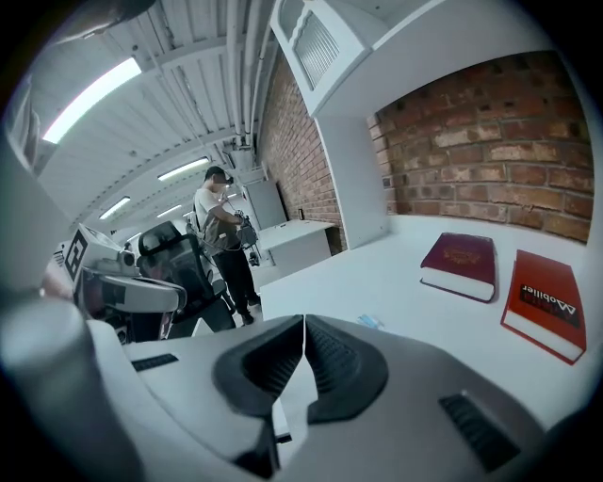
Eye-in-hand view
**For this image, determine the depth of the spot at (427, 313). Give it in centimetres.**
approximately 19.1 centimetres

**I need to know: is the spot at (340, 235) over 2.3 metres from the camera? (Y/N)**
N

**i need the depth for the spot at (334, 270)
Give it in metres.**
approximately 0.436 metres

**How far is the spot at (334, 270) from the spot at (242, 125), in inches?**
approximately 111.8 inches

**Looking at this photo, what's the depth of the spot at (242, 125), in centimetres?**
approximately 191.4 centimetres

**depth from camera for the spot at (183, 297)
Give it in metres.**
approximately 0.131 metres

